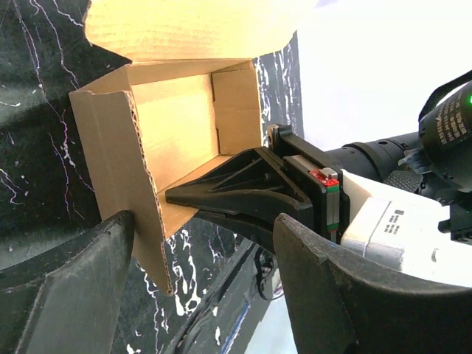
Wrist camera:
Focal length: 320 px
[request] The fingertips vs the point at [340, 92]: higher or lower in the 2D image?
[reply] In the 2D image, the fingertips appear lower than the point at [340, 92].
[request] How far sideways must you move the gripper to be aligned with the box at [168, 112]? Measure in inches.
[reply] 1.2 inches left to line up with the box at [168, 112].
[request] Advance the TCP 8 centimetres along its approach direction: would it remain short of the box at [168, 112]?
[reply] Yep
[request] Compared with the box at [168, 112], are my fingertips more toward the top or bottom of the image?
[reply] The fingertips are closer to the bottom edge than the box at [168, 112].
